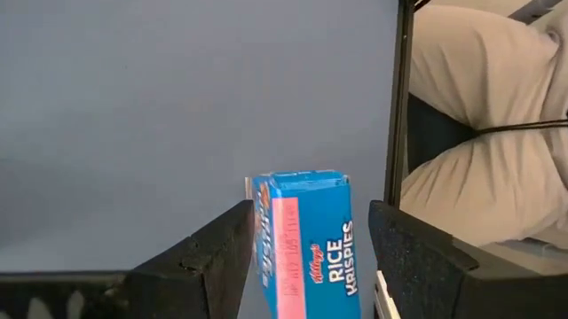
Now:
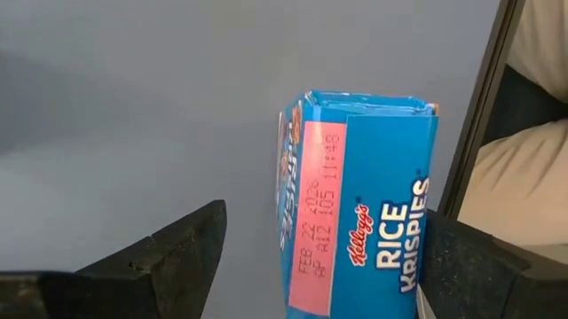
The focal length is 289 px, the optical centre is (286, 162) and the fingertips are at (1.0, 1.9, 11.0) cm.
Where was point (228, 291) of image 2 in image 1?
out of view
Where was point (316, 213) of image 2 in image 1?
[287, 254]
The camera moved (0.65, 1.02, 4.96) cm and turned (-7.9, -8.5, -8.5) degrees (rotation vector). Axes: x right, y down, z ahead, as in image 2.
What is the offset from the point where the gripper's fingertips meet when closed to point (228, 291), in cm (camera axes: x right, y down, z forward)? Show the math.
Same point in image 1: out of view, so can't triangulate
Depth by eye ≈ 22.6 cm
Right of the camera = (x - centre x) · depth / focal length = (228 - 286) · 22.6 / 289 = -4.5 cm
Down from the camera = (y - centre y) · depth / focal length = (291 - 162) · 22.6 / 289 = 10.1 cm
From the fingertips = (right, down, depth) - fingertips = (-4.5, 10.1, 22.6) - (1.0, 1.9, 11.0) = (-5.5, 8.2, 11.6) cm
Between the fingers? no
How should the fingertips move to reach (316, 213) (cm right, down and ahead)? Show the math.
Same point in image 1: (287, 254)
Lens distortion: small
With the camera's turn undone = (287, 254) rotated by (7.9, 8.5, 8.5) degrees = (319, 215)
Parallax in x = 319 - 316 = 3 px, too small to triangulate
Depth by eye ≈ 8.0 cm
Right of the camera = (x - centre x) · depth / focal length = (316 - 286) · 8.0 / 289 = 0.8 cm
Down from the camera = (y - centre y) · depth / focal length = (213 - 162) · 8.0 / 289 = 1.4 cm
From the fingertips = (right, down, depth) - fingertips = (0.8, 1.4, 8.0) - (1.0, 1.9, 11.0) = (-0.2, -0.5, -3.0) cm
Between the fingers? maybe
